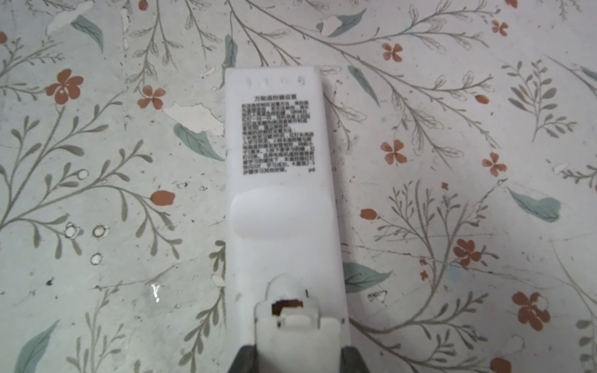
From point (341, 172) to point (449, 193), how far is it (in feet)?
0.18

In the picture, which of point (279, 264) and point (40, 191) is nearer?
point (279, 264)

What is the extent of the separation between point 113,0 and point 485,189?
0.24 metres

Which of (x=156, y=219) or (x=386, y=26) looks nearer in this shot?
(x=156, y=219)

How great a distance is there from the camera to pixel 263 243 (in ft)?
0.41

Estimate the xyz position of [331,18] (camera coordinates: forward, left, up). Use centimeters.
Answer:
(19.0, -2.1, 9.7)

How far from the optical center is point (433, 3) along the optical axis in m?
0.20

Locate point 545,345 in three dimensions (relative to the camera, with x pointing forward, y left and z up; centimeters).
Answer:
(13.6, -11.1, -6.7)

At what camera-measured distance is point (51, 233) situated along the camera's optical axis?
13.9cm

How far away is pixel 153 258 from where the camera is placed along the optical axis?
139mm

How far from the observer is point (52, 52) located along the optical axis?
0.559ft

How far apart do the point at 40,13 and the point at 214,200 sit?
0.496ft

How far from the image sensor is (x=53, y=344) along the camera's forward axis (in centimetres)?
12.5

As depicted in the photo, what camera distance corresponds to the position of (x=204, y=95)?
167 mm

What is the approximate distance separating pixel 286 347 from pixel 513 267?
120 millimetres

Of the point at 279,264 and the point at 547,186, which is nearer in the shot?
the point at 279,264

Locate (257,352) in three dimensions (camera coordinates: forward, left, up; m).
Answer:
(0.092, 0.012, -0.047)

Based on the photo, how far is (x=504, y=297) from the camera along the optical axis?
142 millimetres

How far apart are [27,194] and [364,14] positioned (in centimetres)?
20.5

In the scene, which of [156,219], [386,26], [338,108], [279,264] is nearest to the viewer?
[279,264]

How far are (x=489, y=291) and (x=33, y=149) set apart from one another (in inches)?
9.06

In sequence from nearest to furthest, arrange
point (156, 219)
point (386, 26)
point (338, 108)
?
point (156, 219) → point (338, 108) → point (386, 26)

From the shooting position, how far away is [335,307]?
0.12m
